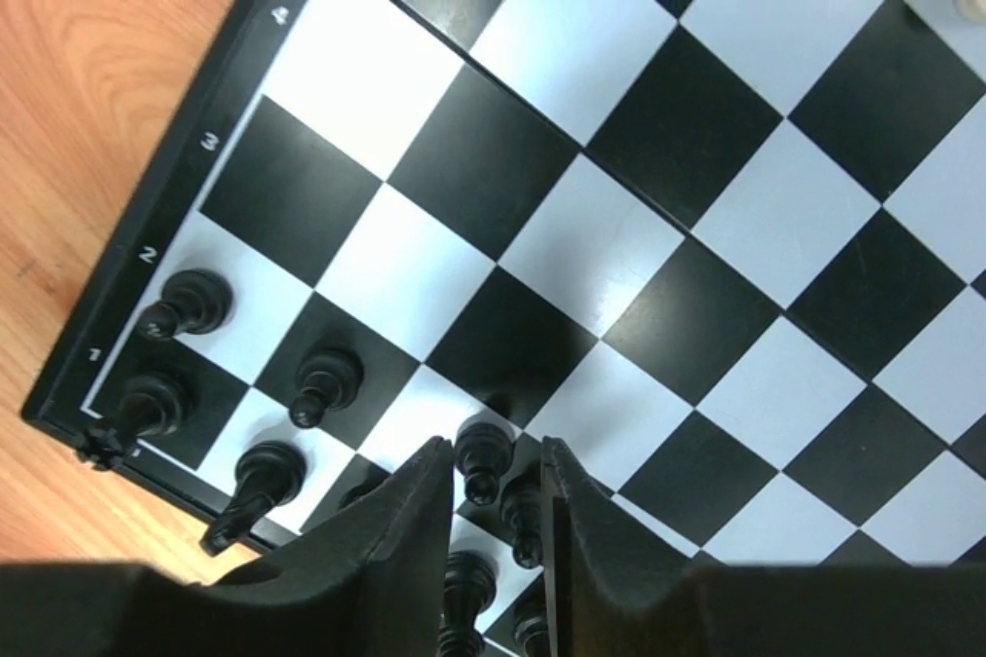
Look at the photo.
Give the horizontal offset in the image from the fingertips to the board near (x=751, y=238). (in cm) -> 6.0 centimetres to the right, more or less.
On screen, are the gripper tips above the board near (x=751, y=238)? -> No.
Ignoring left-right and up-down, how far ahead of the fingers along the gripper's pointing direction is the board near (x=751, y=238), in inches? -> Around 1.6 inches to go.
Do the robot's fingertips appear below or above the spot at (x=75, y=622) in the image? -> The robot's fingertips appear above the spot at (x=75, y=622) in the image.
